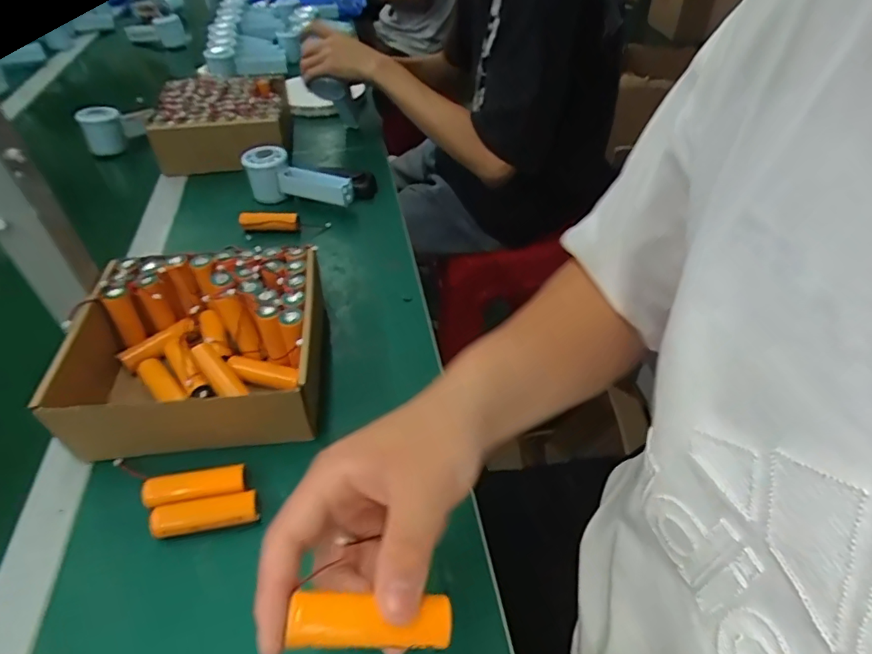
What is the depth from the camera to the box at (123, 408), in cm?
45.8
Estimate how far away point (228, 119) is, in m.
0.745
